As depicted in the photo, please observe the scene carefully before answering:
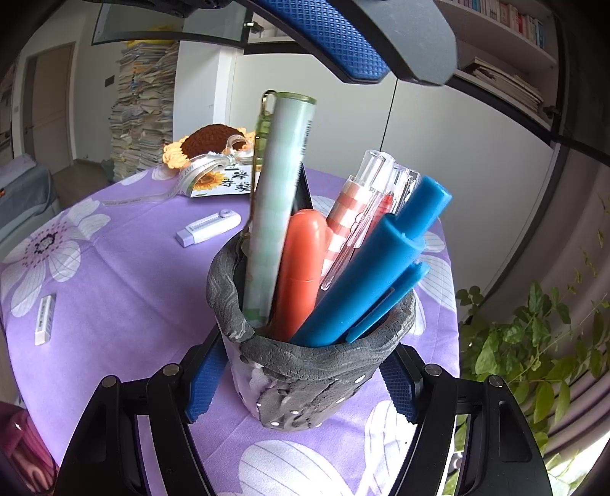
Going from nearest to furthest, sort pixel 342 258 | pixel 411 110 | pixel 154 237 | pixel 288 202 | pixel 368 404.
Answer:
pixel 288 202
pixel 342 258
pixel 368 404
pixel 154 237
pixel 411 110

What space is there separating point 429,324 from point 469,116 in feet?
1.96

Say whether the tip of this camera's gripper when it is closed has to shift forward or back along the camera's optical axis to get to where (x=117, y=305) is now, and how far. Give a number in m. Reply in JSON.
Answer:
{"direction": "forward", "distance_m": 0.026}

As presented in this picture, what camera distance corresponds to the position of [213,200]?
0.32 meters

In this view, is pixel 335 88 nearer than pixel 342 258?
No

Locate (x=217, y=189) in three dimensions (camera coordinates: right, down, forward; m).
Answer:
(-0.114, -0.096, 0.292)

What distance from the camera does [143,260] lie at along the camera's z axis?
0.664ft

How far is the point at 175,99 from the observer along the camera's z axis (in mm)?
650

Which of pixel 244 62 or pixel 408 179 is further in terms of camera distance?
pixel 244 62

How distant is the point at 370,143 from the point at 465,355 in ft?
1.96

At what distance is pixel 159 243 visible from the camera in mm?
227

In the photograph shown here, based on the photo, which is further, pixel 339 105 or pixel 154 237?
pixel 339 105

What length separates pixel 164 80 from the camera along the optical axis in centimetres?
69.0

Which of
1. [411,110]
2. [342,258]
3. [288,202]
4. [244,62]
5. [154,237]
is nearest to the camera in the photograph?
[288,202]

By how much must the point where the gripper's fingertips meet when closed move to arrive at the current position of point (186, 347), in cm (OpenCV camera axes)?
(-8.5, 2.5, 1.7)

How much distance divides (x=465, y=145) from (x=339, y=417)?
68.5cm

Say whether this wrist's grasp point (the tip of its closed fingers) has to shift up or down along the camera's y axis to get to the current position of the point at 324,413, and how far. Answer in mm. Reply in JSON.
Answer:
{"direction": "down", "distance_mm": 33}

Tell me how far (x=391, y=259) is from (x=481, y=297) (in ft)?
2.02

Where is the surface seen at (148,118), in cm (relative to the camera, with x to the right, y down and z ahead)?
(-80.1, -74.0, 85.3)

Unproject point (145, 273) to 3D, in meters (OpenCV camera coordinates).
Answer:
(-0.152, 0.012, 0.190)

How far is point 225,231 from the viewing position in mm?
260

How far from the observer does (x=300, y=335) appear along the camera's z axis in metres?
0.07

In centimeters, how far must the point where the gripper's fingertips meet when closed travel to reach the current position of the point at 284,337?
4.7

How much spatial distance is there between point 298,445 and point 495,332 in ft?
1.34

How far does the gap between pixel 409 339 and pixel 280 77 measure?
2.464 feet

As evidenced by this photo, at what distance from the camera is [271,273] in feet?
0.23

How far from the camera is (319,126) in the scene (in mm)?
613
